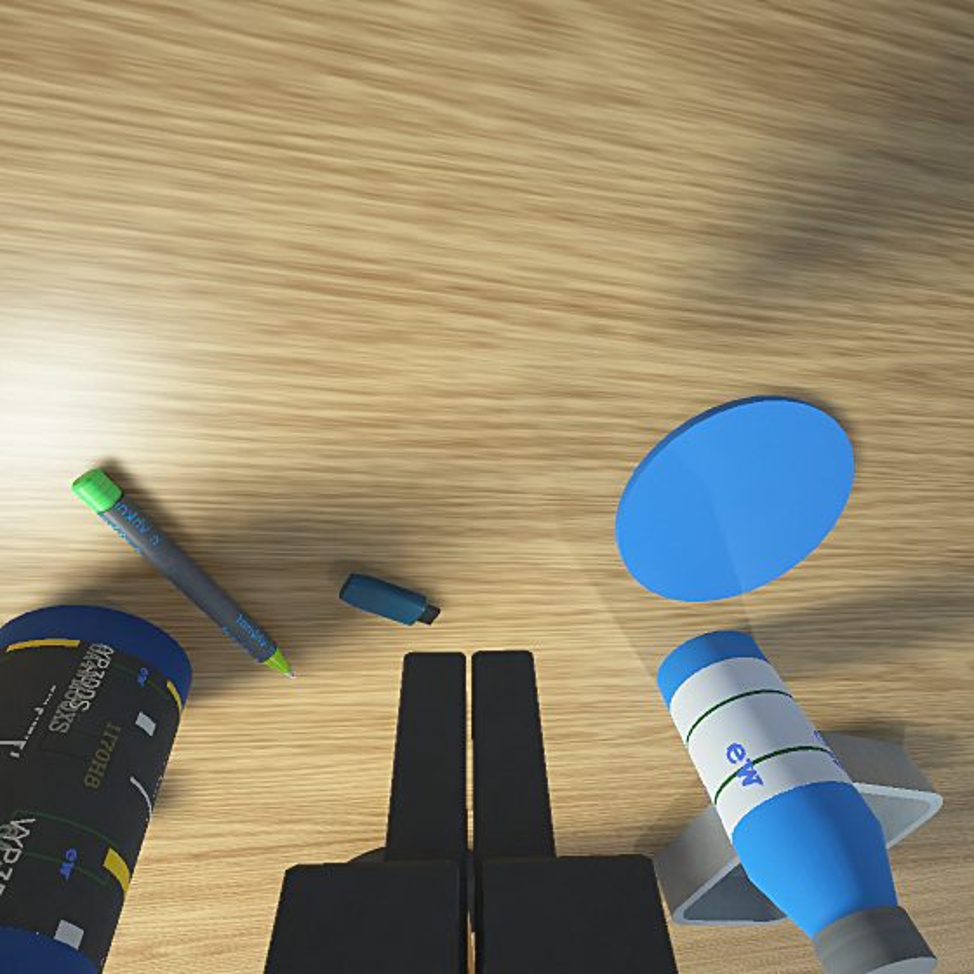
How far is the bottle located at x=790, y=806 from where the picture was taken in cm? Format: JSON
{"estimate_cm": 19.5}
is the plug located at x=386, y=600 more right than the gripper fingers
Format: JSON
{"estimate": false}
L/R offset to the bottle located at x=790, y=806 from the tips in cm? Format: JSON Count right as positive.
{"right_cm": 10.3}
